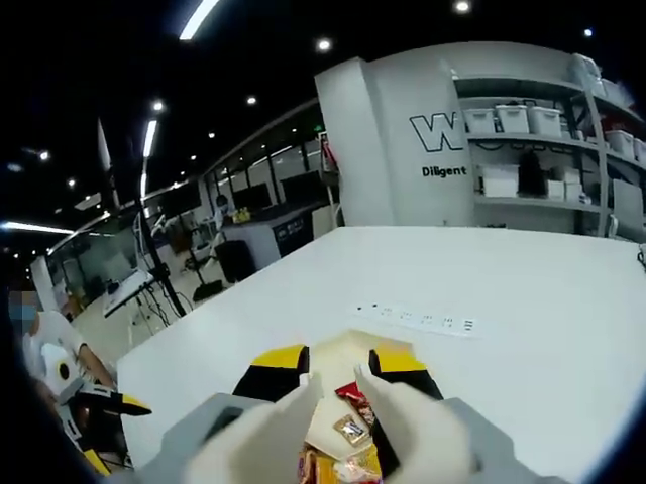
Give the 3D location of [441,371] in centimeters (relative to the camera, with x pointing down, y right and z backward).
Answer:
(17.7, 15.7, -25.1)

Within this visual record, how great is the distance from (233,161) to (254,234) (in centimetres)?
335.8

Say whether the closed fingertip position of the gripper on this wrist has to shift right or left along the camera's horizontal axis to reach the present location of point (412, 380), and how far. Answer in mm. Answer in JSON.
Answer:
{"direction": "right", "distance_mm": 21}

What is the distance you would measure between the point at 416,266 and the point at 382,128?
2.190 metres

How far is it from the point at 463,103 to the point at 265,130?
3.538 m

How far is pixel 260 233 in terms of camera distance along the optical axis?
2.245m

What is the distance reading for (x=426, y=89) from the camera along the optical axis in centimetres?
173.4

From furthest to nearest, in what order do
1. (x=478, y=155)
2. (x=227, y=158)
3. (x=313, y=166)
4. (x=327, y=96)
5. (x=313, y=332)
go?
1. (x=227, y=158)
2. (x=313, y=166)
3. (x=327, y=96)
4. (x=478, y=155)
5. (x=313, y=332)

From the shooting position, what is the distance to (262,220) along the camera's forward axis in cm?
228.5

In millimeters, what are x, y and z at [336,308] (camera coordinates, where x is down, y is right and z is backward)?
(128, 3, -473)

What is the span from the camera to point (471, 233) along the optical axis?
702 mm

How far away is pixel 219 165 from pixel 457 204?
5.563m

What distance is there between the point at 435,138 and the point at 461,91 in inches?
27.10

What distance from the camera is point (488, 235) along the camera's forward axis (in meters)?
0.654

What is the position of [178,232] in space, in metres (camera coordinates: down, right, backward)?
(-0.402, -3.230, -3.509)

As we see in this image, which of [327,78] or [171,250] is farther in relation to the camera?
[171,250]

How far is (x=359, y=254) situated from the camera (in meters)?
0.737

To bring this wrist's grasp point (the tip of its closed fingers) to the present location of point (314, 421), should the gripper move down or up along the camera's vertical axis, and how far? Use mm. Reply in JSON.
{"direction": "down", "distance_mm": 168}

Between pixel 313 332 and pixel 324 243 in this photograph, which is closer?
pixel 313 332

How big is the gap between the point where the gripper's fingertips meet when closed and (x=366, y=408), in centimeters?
16.5

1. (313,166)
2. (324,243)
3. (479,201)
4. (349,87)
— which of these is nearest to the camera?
(324,243)

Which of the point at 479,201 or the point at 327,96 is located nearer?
the point at 479,201

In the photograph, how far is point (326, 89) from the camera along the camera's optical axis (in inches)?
83.30

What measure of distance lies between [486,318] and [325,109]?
275.9cm

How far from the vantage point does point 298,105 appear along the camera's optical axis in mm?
2887

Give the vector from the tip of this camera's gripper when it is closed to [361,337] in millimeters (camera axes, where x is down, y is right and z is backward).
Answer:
(87, 33, -206)

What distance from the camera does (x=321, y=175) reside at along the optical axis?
2.518 meters
